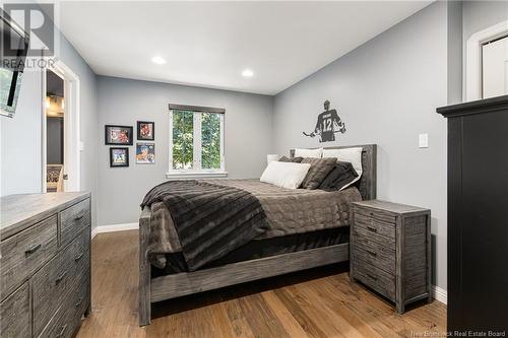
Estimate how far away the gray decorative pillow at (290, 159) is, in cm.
339.4
